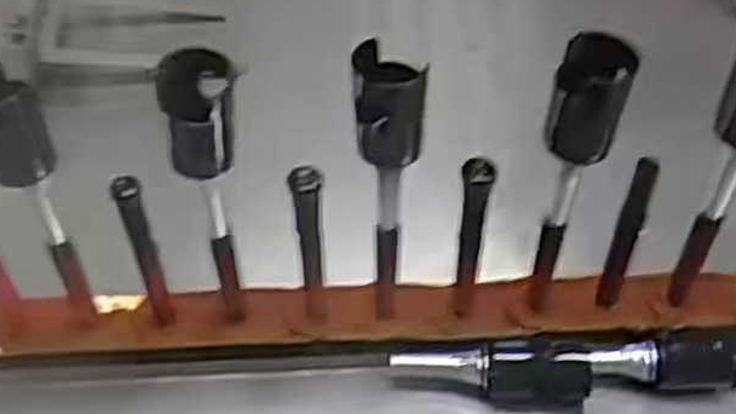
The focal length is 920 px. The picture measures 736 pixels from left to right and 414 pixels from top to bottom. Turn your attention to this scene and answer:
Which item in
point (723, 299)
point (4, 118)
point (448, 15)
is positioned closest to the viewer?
point (4, 118)

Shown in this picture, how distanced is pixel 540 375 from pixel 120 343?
0.298 metres

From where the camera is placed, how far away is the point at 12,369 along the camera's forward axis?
675 millimetres

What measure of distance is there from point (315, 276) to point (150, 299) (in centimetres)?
12.0

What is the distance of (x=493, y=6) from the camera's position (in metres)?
1.142

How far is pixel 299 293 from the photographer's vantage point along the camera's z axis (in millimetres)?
640

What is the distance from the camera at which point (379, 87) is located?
0.493 metres

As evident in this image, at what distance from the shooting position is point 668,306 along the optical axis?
65.5cm

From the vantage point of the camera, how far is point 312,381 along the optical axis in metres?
0.713

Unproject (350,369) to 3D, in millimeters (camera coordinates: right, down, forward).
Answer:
(-13, 122, 694)

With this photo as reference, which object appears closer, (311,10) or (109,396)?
(109,396)

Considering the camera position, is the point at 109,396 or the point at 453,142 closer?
the point at 109,396

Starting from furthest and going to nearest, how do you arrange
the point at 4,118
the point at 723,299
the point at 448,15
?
the point at 448,15
the point at 723,299
the point at 4,118

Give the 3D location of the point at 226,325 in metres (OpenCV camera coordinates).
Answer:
(-0.100, 0.084, 0.654)

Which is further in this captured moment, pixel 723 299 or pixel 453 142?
pixel 453 142

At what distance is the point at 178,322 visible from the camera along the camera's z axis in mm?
653

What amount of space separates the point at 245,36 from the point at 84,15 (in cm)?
20.5

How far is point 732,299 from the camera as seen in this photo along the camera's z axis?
2.128ft

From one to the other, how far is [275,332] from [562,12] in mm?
640

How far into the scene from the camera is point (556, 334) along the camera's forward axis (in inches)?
26.28

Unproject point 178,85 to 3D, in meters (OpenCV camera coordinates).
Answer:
(-0.102, -0.065, 0.492)

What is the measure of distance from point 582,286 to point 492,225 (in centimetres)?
55.4

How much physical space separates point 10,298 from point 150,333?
0.326ft
